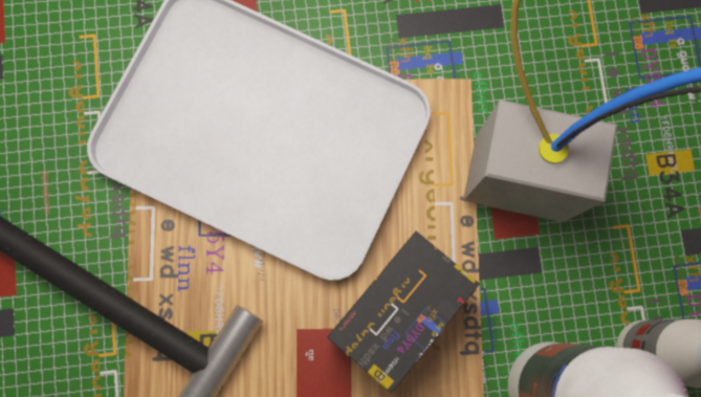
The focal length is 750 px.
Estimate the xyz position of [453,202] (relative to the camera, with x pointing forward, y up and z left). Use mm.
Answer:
(666, -4, -92)

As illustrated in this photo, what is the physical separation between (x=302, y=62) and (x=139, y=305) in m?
0.258

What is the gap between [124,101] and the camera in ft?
2.228

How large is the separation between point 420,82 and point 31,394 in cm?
43.4

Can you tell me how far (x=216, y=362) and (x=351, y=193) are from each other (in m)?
0.185

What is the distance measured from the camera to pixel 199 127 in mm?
675

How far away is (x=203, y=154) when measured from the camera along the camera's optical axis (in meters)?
0.671

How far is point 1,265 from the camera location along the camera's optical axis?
2.158 ft

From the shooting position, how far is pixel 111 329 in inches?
25.52

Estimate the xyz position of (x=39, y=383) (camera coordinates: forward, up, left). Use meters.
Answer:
(0.641, -0.158, 0.264)

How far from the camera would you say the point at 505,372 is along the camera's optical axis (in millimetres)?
641

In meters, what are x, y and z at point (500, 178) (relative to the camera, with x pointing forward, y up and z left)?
(0.553, 0.015, -0.112)

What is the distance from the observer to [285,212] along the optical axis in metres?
0.662

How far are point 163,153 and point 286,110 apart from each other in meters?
0.116

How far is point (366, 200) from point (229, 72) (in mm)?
171

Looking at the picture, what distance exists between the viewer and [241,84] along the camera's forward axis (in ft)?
2.237

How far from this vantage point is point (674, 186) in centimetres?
66.9
